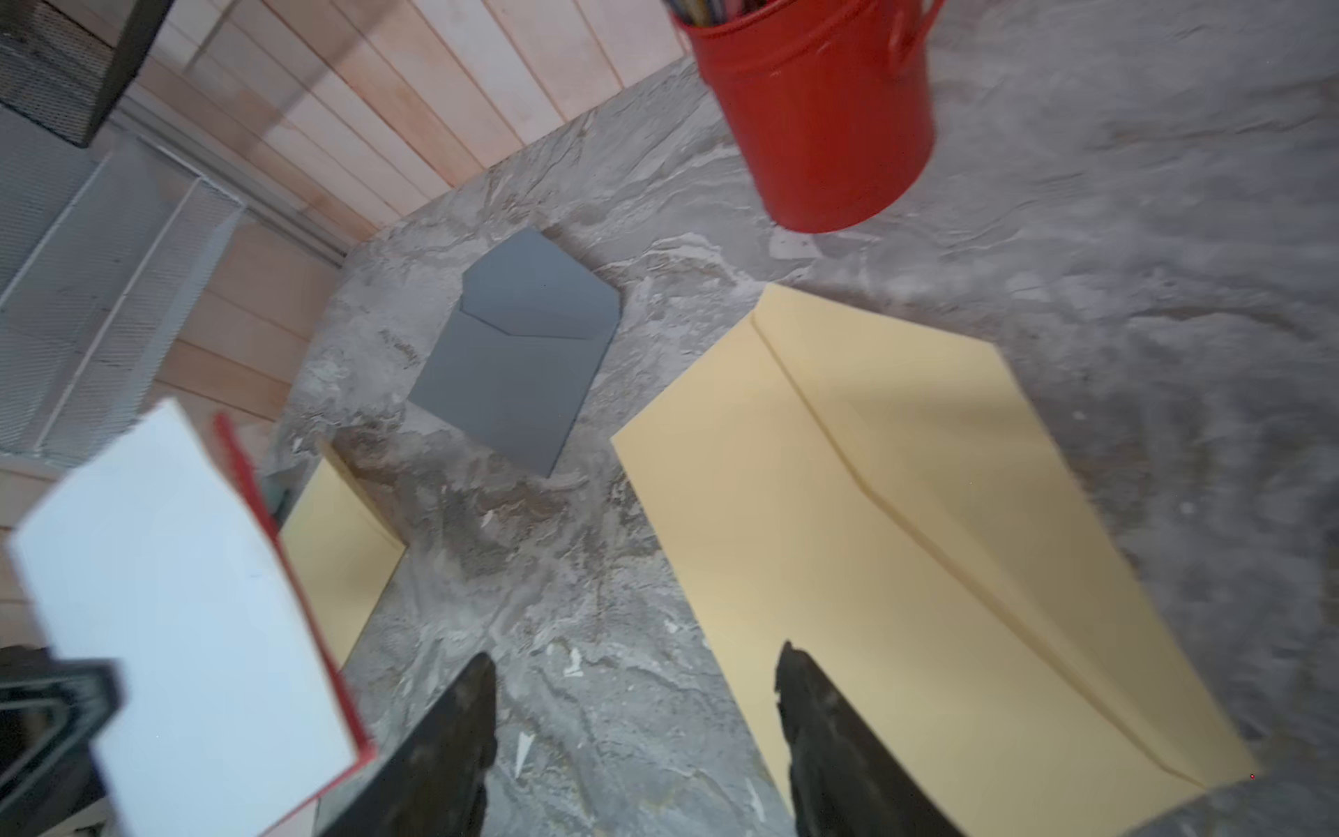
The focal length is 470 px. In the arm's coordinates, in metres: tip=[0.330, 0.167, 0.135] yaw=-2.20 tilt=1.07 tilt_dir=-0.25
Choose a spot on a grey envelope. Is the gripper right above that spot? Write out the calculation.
Grey envelope: at (513, 361)
Spot straight below the gripper: (820, 684)
Offset right in the image ≈ -0.208 m
Offset up in the image ≈ 0.215 m
Image right, in the arm's axes = (cos(yaw), sin(yaw)) = (cos(-2.20), sin(-2.20)) = (-0.589, -0.808)
Image up, in the arm's axes = (-sin(yaw), cos(yaw)) = (0.808, -0.589)
Move = offset right * image right + offset up * image up = -0.208 * (-0.589, -0.808) + 0.215 * (0.808, -0.589) = (0.296, 0.041) m
Target = tip + move = (0.330, 0.167) + (0.296, 0.041) = (0.626, 0.208) m
Length of the move = sqrt(0.296^2 + 0.041^2) = 0.299 m
Lined up (within 0.02 m)? 0.299 >= 0.02, so no
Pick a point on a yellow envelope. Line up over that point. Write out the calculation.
Yellow envelope: at (872, 515)
Spot straight below the gripper: (820, 684)
Offset right in the image ≈ 0.032 m
Offset up in the image ≈ 0.060 m
Image right, in the arm's axes = (cos(yaw), sin(yaw)) = (cos(-2.20), sin(-2.20)) = (-0.589, -0.808)
Image up, in the arm's axes = (-sin(yaw), cos(yaw)) = (0.808, -0.589)
Move = offset right * image right + offset up * image up = 0.032 * (-0.589, -0.808) + 0.060 * (0.808, -0.589) = (0.030, -0.061) m
Target = tip + move = (0.330, 0.167) + (0.030, -0.061) = (0.360, 0.106) m
Length of the move = sqrt(0.030^2 + (-0.061)^2) = 0.068 m
Lined up already (within 0.02 m)? 0.068 >= 0.02, so no
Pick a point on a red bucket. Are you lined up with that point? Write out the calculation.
Red bucket: at (811, 71)
Spot straight below the gripper: (820, 684)
Offset right in the image ≈ 0.055 m
Offset up in the image ≈ 0.202 m
Image right, in the arm's axes = (cos(yaw), sin(yaw)) = (cos(-2.20), sin(-2.20)) = (-0.589, -0.808)
Image up, in the arm's axes = (-sin(yaw), cos(yaw)) = (0.808, -0.589)
Move = offset right * image right + offset up * image up = 0.055 * (-0.589, -0.808) + 0.202 * (0.808, -0.589) = (0.131, -0.163) m
Target = tip + move = (0.330, 0.167) + (0.131, -0.163) = (0.461, 0.004) m
Length of the move = sqrt(0.131^2 + (-0.163)^2) = 0.209 m
Lined up (within 0.02 m)? 0.209 >= 0.02, so no
